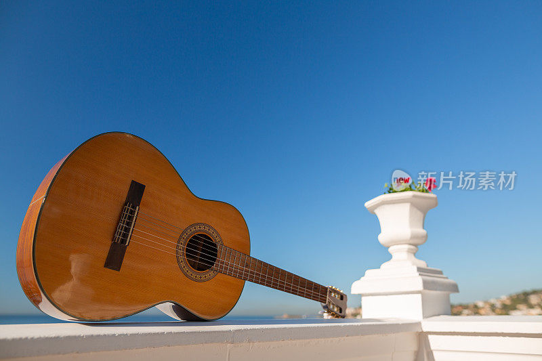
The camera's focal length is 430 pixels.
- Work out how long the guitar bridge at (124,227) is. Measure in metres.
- about 0.193 metres
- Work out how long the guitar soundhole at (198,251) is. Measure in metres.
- about 0.147 metres
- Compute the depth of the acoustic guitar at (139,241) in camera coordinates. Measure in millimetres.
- about 929 millimetres
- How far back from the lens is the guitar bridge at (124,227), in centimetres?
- about 91.8 centimetres
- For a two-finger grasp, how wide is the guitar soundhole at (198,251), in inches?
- about 4.1 inches
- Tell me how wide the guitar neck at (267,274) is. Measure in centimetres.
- about 5.7 centimetres
